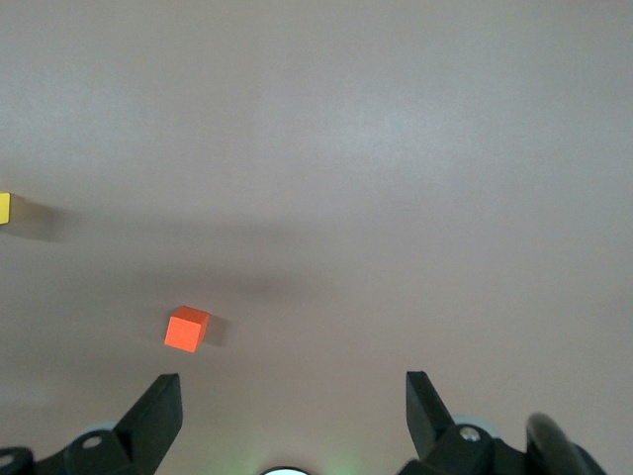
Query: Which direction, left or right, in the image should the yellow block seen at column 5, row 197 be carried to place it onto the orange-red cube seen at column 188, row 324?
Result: right
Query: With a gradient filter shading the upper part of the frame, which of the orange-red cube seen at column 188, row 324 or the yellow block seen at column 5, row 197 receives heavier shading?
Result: the yellow block
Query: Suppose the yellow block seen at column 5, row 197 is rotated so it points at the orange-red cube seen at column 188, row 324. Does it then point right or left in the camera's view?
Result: right
